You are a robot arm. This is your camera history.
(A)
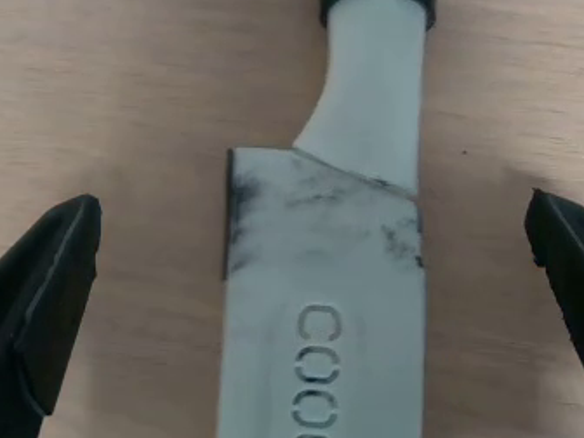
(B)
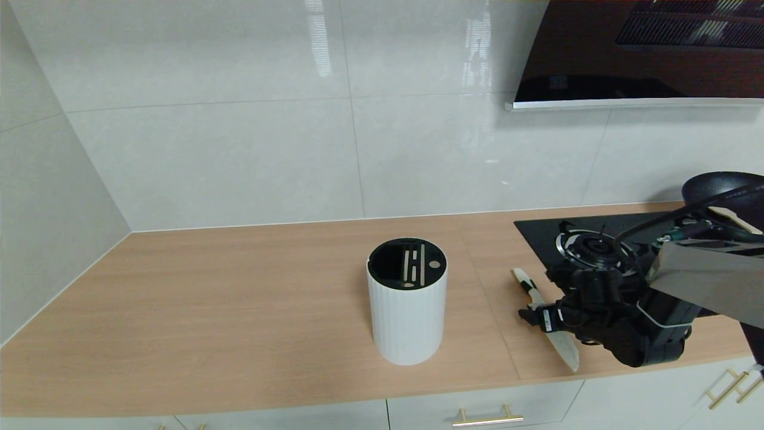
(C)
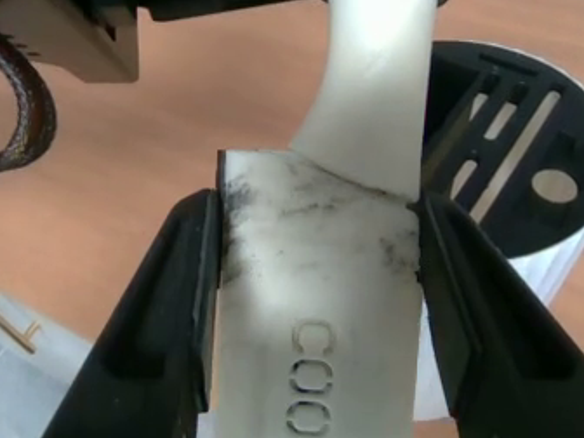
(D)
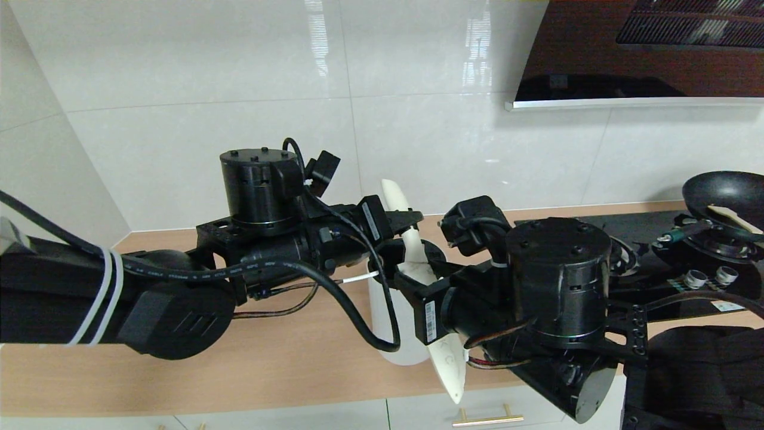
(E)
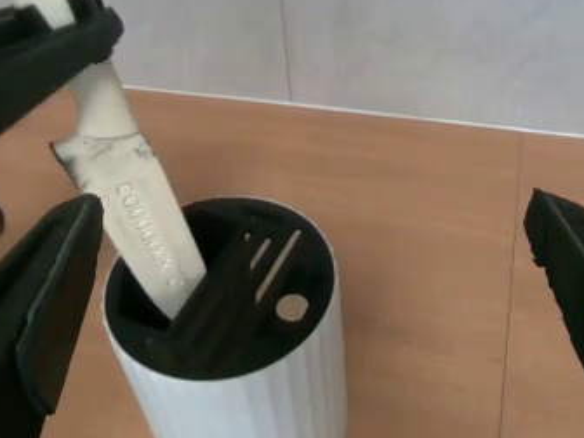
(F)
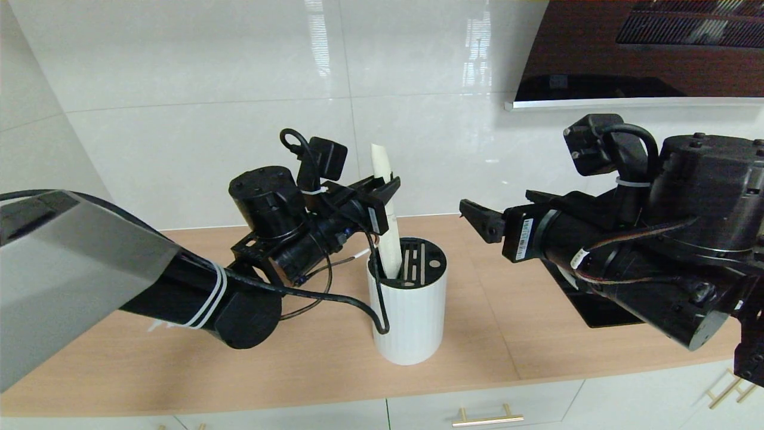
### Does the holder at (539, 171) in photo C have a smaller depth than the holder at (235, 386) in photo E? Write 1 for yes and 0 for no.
1

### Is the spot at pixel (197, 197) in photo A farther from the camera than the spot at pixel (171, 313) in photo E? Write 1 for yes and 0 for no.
0

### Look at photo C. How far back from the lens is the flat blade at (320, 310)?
about 12.3 centimeters

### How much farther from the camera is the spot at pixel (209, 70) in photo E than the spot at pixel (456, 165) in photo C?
55.5 centimeters

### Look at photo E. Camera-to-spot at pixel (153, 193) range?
about 32.8 centimeters

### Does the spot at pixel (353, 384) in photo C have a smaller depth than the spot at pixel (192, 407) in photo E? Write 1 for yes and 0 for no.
1

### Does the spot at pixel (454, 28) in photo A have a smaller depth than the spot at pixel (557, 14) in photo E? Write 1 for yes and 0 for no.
1

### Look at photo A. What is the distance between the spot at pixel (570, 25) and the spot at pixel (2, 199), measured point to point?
about 17.2 centimeters

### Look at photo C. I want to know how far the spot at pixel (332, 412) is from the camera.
about 12.3 centimeters

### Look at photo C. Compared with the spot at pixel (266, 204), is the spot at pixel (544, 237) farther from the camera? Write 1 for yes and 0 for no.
1

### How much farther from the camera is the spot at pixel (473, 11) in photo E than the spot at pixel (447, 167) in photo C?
36.6 centimeters

